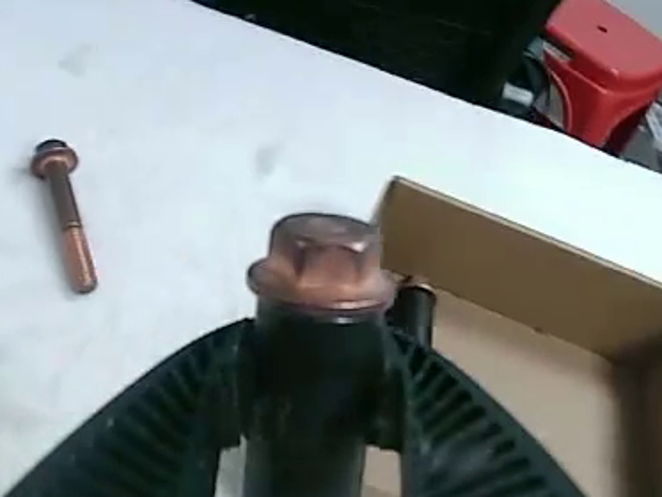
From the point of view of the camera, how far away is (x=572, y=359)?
1.207ft

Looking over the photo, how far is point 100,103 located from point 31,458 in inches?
7.46

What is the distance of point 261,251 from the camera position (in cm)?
35.6

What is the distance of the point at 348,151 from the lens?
426 mm

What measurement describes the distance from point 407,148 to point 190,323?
183mm

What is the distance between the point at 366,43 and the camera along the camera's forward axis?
73.7 centimetres

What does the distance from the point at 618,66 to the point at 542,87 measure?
0.636m

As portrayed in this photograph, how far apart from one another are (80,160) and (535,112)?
0.553 metres

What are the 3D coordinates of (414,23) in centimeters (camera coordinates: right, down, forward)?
(7.6, -20.5, 72.3)

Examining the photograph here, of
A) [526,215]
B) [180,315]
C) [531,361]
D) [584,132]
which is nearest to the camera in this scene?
[180,315]

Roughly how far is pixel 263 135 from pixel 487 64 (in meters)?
0.386

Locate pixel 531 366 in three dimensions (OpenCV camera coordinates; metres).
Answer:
(0.089, 0.052, 0.357)

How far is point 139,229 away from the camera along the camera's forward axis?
0.342 meters

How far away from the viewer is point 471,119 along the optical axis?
0.487 metres

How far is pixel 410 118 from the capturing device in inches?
18.43

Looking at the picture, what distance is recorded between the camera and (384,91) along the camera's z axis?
0.480 m

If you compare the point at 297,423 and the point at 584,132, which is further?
the point at 584,132

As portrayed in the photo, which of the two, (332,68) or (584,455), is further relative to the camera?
(332,68)

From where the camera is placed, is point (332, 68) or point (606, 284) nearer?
point (606, 284)

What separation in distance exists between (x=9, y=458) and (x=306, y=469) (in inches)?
6.96

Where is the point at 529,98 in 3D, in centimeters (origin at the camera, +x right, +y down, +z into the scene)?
(19.2, -14.5, 76.7)

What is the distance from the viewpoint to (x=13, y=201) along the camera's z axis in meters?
0.330

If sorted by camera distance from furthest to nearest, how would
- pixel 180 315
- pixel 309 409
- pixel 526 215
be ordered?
1. pixel 526 215
2. pixel 180 315
3. pixel 309 409
